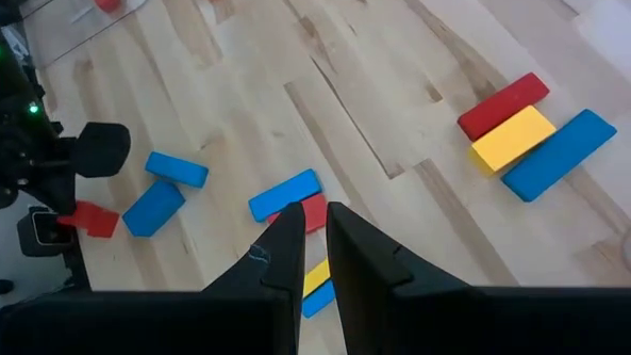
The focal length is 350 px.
Q: Which way, leftward or rightward in the camera's view, must the red block located at (528, 90) be slid to knock into the blue rectangular block located at (159, 204)?
A: leftward
Q: Suppose the robot picks up the blue rectangular block located at (159, 204), then the red block located at (528, 90). Which way does its hand move between the picks, left or right?
A: right
Q: Suppose you stand behind the camera facing the same way. Which shoulder, right or left, is the yellow block located at (522, 131) closer to?
A: right
Q: Which side edge, left or right, would the yellow block located at (522, 131) leave the frame through if it took the longest horizontal path out?
A: left
